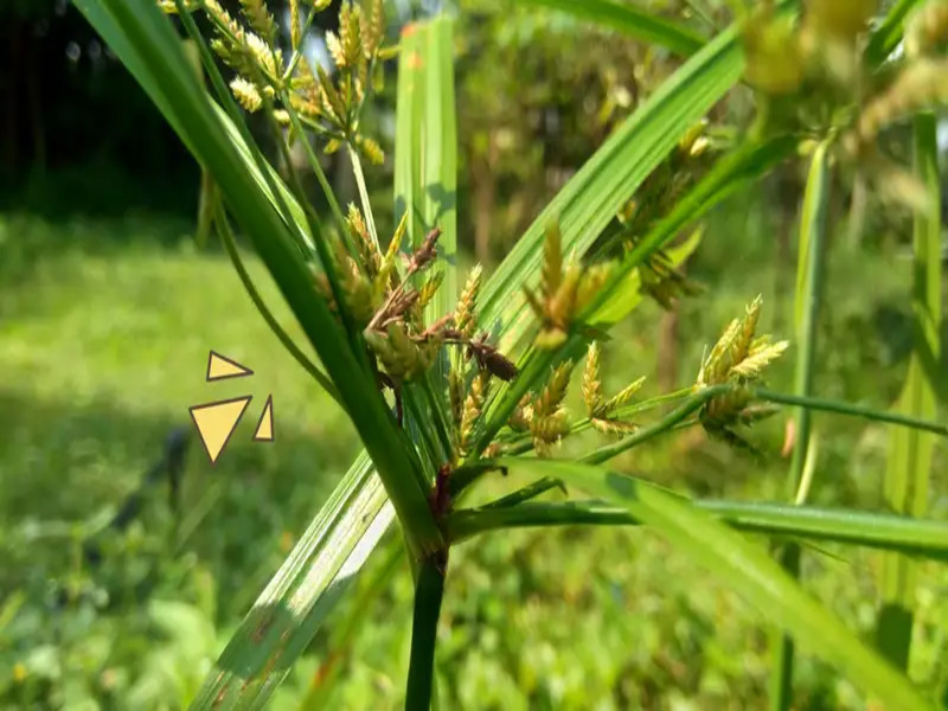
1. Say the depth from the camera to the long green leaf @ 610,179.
approx. 22.0 centimeters
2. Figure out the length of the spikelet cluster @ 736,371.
approx. 2.1 centimeters
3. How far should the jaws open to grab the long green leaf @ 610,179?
approx. 0.9 centimeters
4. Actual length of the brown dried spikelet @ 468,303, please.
approx. 1.1 centimeters
